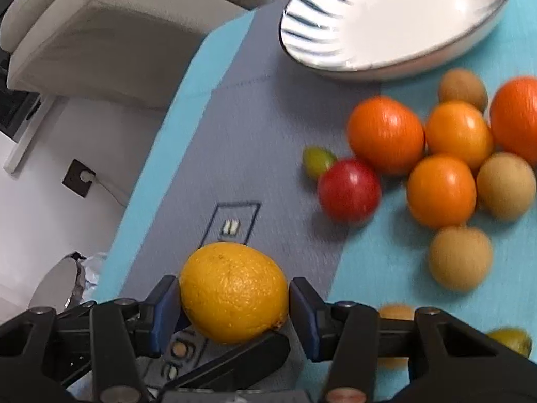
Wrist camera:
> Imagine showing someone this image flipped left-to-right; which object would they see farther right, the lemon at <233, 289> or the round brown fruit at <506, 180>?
The lemon.
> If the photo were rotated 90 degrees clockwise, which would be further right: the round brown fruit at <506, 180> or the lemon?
The round brown fruit.
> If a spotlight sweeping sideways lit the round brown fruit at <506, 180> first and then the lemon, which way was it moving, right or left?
Left.
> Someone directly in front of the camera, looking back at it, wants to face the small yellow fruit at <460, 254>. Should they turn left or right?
Left.
